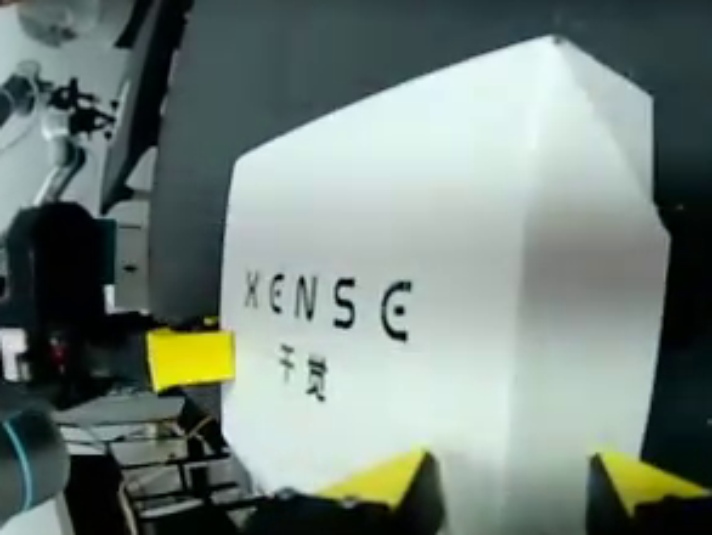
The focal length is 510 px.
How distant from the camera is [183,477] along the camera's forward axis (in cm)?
214.7

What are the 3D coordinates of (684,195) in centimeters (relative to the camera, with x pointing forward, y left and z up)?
(10.7, -8.1, 1.8)

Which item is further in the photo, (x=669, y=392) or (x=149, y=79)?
(x=149, y=79)

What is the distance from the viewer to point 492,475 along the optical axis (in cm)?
9.5

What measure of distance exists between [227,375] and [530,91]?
196 mm

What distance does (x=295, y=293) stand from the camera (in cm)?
17.8

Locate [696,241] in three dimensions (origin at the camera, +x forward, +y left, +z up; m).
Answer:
(0.104, -0.082, 0.006)

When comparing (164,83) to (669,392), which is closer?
(669,392)

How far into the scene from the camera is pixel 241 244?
0.777 feet

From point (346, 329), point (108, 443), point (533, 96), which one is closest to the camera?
point (533, 96)

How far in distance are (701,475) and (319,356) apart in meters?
0.116

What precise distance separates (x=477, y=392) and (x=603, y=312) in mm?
33

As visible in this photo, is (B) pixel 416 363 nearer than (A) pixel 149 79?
Yes

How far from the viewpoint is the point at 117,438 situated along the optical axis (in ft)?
5.847

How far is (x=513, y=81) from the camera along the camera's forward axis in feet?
0.321

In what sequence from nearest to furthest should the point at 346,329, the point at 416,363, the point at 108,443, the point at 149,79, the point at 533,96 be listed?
the point at 533,96 → the point at 416,363 → the point at 346,329 → the point at 149,79 → the point at 108,443

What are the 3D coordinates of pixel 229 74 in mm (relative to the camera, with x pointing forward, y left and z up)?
(448, 128, 176)

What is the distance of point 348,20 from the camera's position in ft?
0.858

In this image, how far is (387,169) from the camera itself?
0.133 metres

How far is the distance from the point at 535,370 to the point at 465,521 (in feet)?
0.125

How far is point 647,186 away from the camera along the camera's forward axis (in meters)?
0.109

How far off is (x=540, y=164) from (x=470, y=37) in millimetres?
108

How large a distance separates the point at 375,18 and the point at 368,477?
0.220 m
